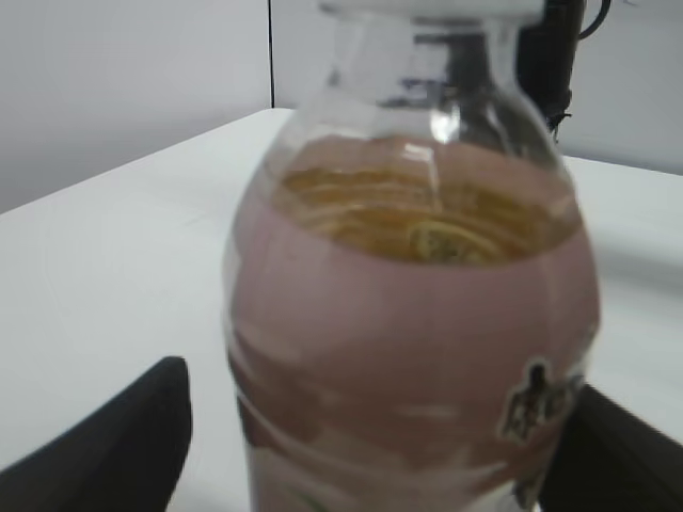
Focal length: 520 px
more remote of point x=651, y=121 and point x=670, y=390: point x=651, y=121
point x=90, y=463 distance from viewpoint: 77 mm
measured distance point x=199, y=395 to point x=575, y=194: 391 mm
